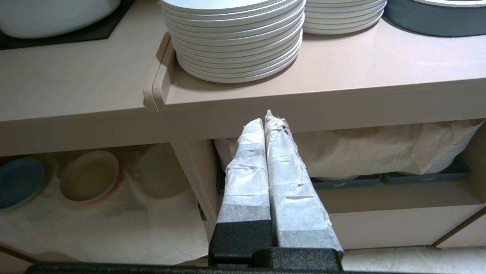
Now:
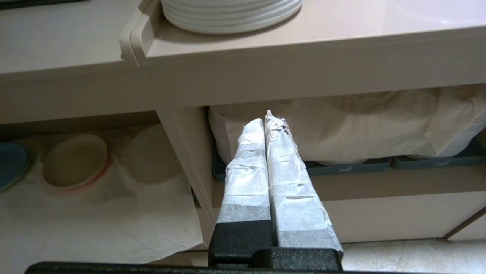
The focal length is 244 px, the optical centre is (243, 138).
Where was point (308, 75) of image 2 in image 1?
[302, 117]
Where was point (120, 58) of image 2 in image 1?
[142, 105]
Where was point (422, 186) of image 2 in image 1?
[409, 200]
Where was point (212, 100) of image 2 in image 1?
[220, 135]
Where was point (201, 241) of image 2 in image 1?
[206, 250]
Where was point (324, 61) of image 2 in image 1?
[316, 107]
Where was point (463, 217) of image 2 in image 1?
[450, 227]
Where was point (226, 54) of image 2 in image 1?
[233, 102]
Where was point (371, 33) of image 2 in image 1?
[356, 85]
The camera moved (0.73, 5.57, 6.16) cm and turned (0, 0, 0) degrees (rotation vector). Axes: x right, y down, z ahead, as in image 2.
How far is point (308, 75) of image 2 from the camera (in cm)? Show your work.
Same point in image 1: (302, 117)
Lens distortion: small
Corrected for the turn = (302, 117) rotated by (0, 0, 0) degrees = (302, 117)
Shift in y = 117 - 75 = 42 px
Pixels from centre = 117 - 138 = -21 px
Depth = (focal length · move down - pixels from centre · move ahead) / shift = (244 · 5.57 - (-21) · 6.16) / 42 = (1359.08 - (-129.36)) / 42 = 1488.44 / 42 = 35.4 cm
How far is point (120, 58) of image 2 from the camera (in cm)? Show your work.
Same point in image 1: (142, 105)
Lens distortion: small
Corrected for the turn = (142, 105) rotated by (0, 0, 0) degrees = (142, 105)
Shift in y = 105 - 58 = 47 px
Pixels from centre = 105 - 138 = -33 px
Depth = (focal length · move down - pixels from centre · move ahead) / shift = (244 · 5.57 - (-33) · 6.16) / 47 = (1359.08 - (-203.28)) / 47 = 1562.36 / 47 = 33.2 cm
